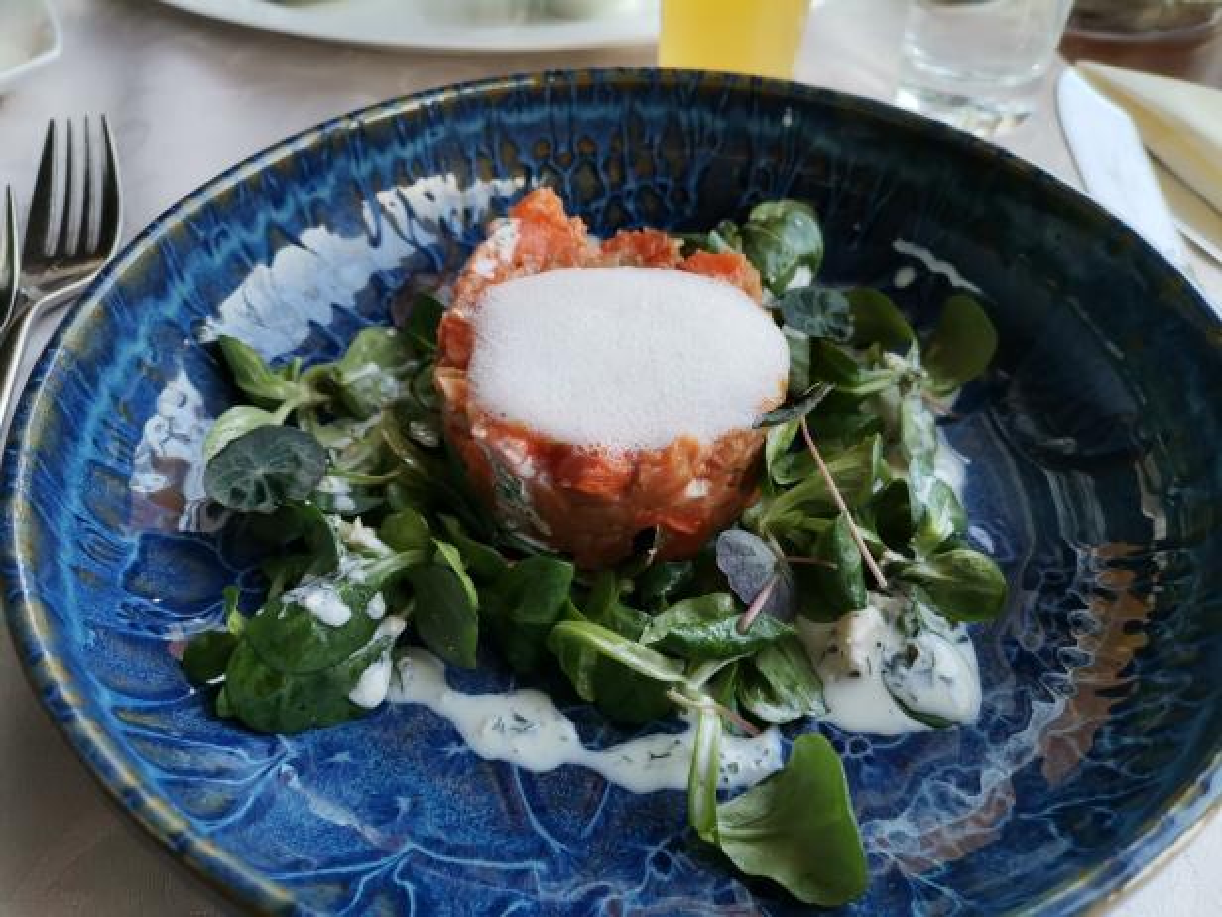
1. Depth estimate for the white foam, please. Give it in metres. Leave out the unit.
0.413
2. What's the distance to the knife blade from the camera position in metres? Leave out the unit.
0.539
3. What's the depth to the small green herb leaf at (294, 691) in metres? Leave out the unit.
0.372
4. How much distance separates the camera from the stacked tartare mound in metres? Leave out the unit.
0.408
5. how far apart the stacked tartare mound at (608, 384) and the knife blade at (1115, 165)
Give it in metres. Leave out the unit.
0.214
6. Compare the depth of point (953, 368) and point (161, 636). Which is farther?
point (953, 368)
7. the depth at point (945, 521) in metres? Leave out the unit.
0.419
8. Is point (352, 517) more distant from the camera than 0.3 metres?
Yes
